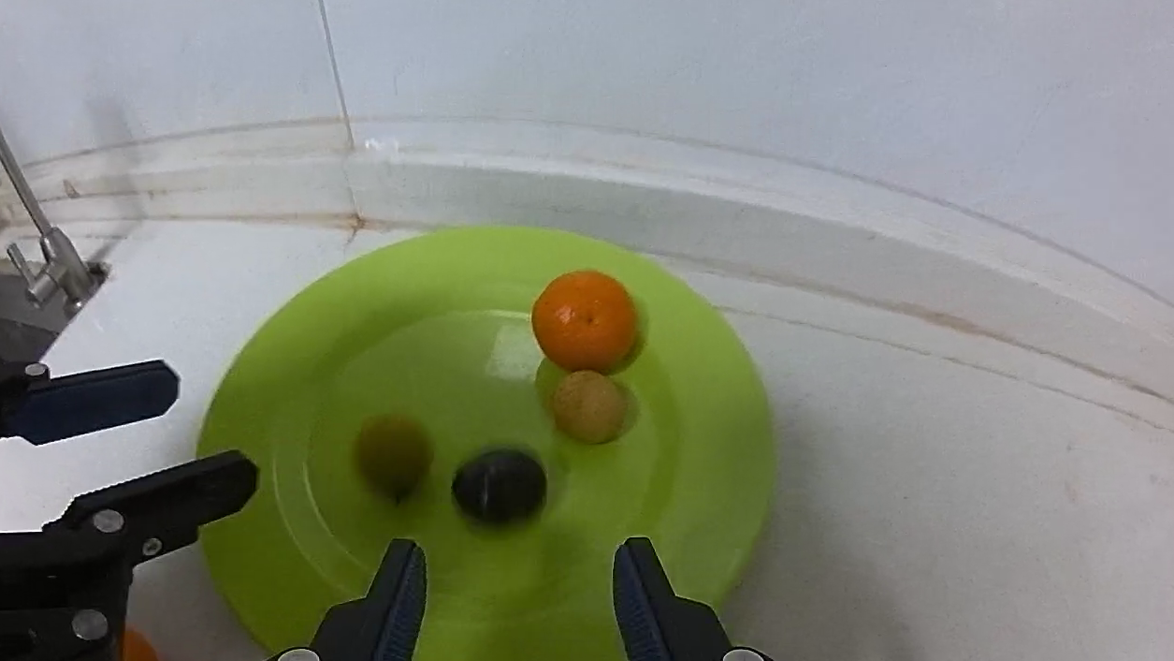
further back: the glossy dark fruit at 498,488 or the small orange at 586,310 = small orange
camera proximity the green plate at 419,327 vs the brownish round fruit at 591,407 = brownish round fruit
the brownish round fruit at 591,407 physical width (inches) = 1
